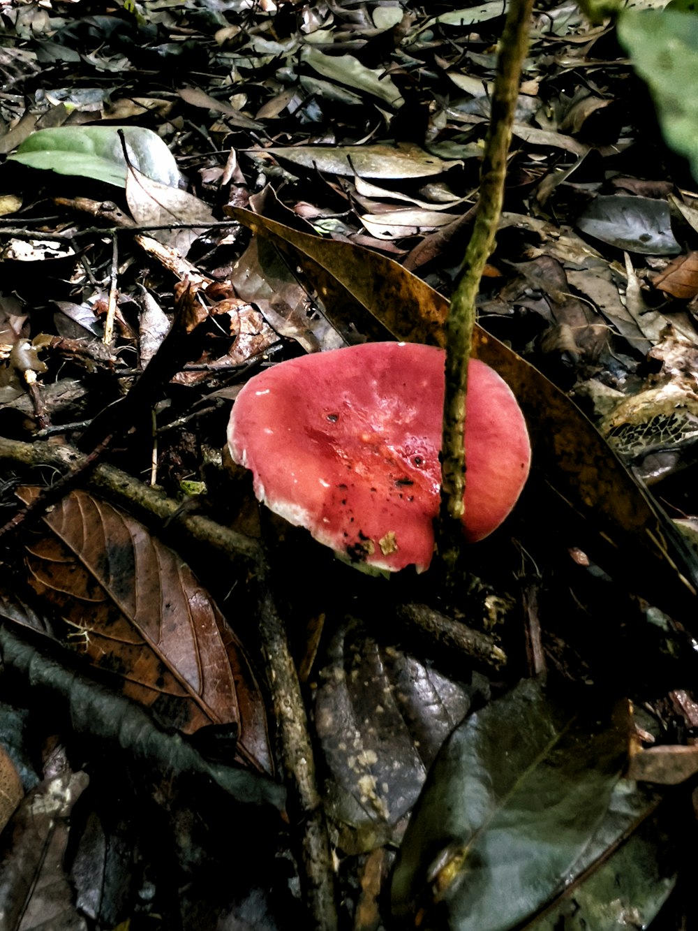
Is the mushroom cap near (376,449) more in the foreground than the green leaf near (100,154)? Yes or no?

yes

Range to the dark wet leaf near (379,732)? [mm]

181 mm

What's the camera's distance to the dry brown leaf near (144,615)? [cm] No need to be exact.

19 cm

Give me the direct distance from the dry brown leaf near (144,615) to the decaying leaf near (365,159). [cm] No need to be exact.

25 cm

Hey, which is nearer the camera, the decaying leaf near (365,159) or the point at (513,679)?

the point at (513,679)

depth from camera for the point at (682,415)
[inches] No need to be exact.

9 in

